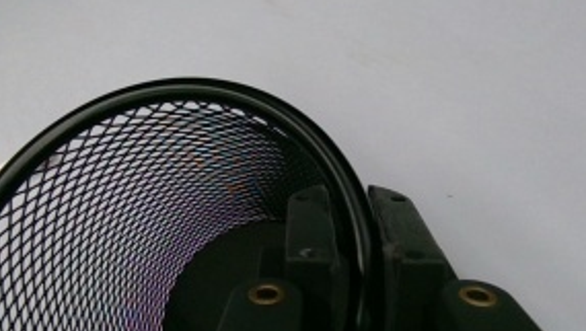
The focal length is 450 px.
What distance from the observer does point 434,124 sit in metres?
0.24

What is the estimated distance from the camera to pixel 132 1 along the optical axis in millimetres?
312

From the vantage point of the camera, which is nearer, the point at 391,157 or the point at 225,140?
the point at 225,140

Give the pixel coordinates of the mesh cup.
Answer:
[124, 251]

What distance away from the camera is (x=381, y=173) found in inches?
9.15

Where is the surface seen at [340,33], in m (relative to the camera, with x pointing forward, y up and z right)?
(0.280, 0.081, 0.029)

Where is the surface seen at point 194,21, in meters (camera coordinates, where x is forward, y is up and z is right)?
(0.297, 0.093, -0.064)

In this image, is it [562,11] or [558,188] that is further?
[562,11]

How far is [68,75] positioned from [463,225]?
25.1 centimetres

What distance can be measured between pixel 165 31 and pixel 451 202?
20.6 centimetres

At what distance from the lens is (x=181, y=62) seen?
0.28m

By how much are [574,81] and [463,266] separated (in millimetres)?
128

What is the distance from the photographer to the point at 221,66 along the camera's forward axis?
277 mm

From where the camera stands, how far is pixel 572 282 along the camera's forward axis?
0.20 metres

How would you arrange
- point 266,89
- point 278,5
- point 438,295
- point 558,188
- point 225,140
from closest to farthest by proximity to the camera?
point 438,295 → point 225,140 → point 558,188 → point 266,89 → point 278,5

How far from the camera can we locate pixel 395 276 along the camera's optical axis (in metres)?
0.07

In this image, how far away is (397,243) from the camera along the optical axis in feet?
0.26

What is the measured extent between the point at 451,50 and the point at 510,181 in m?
0.09
